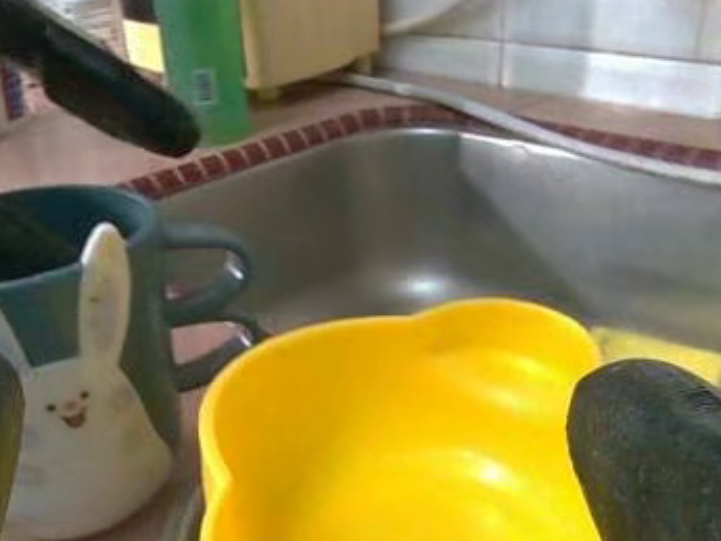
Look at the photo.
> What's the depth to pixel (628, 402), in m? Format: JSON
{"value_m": 0.091}
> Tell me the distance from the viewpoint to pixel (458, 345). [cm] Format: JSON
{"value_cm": 25.3}
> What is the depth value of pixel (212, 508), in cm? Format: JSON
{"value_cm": 16.2}
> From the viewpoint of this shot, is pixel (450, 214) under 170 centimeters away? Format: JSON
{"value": true}
